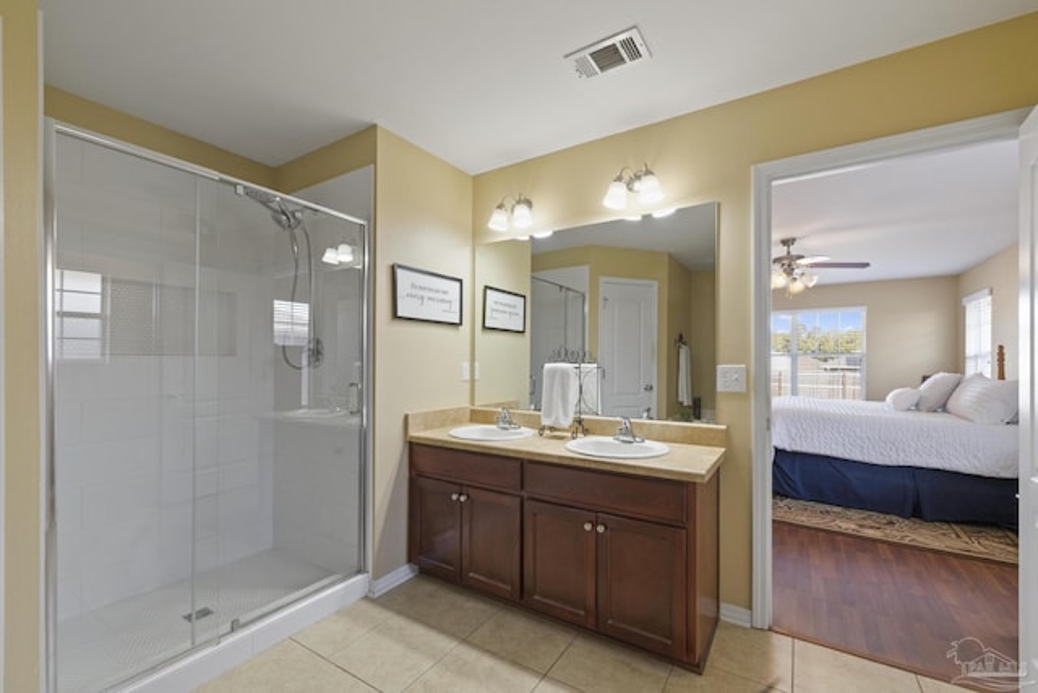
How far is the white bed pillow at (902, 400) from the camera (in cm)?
417.6
